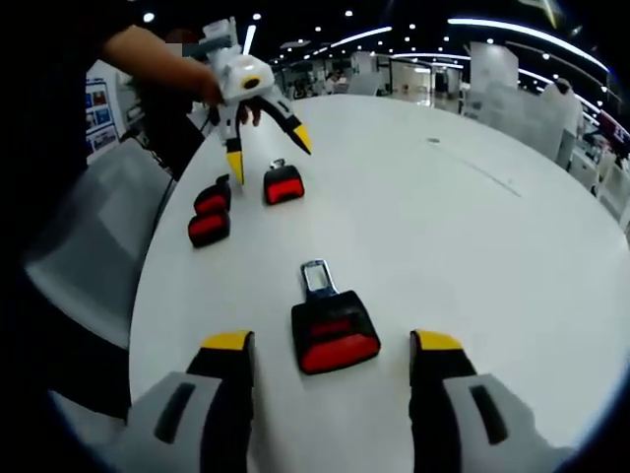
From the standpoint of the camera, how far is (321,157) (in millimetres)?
365

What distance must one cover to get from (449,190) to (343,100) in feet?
3.901

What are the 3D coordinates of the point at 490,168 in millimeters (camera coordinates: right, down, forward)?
(339, -146, 299)

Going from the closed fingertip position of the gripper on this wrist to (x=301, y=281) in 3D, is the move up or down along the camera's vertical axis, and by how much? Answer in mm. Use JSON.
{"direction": "up", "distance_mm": 28}

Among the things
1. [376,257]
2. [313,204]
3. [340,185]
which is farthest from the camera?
[340,185]

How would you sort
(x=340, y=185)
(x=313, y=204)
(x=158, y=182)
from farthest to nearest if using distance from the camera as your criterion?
(x=158, y=182) → (x=340, y=185) → (x=313, y=204)

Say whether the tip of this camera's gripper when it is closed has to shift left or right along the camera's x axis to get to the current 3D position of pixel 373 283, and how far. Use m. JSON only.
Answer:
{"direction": "right", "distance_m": 0.037}

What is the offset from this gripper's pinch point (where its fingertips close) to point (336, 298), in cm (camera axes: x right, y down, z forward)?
(0.4, -2.6, 0.1)

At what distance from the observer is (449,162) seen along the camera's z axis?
0.318m

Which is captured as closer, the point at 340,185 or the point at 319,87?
the point at 340,185

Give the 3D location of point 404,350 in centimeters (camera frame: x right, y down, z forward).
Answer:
(5.5, 7.4, 12.0)

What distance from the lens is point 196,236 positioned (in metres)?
0.206

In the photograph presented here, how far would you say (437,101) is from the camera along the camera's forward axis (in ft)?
13.184

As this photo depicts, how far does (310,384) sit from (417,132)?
22.98 inches

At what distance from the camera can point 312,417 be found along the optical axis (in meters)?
0.094

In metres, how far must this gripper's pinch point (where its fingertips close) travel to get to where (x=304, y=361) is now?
0.028

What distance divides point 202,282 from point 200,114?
134.5 cm

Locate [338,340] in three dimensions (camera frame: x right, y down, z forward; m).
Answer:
(0.008, 0.054, 0.103)

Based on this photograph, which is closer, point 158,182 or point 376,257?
point 376,257

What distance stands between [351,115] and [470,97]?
2.685 metres

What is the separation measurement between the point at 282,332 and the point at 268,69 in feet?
0.991

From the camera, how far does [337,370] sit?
0.374ft

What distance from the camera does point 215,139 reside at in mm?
725

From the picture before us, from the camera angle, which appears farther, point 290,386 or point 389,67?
point 389,67

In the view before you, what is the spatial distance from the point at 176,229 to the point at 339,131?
1.459ft

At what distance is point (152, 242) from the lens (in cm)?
24.8

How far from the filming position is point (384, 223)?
213 millimetres
